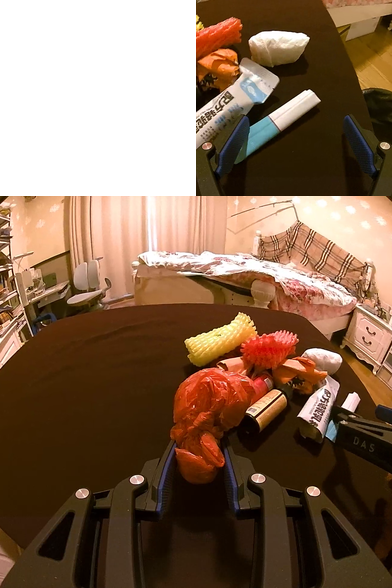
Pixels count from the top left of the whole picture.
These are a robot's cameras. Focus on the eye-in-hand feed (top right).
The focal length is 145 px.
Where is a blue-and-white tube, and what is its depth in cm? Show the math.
Location: (282, 118)
Edges: (266, 116), (279, 133)
Apparent size = √((279 − 266)² + (133 − 116)²) = 21 px
Physical size ≈ 1.7 cm
Depth = focal length × physical size ÷ apparent size = 145 × 1.7 ÷ 21 = 11.7 cm
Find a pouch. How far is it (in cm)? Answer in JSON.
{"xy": [226, 113], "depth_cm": 10.1}
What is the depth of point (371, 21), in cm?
122.1
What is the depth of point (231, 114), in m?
0.103
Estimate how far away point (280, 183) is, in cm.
9.0
